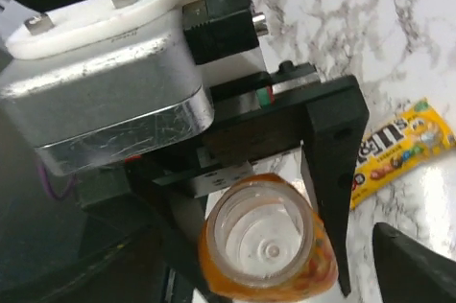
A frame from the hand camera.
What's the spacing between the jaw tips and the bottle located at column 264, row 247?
0.2 in
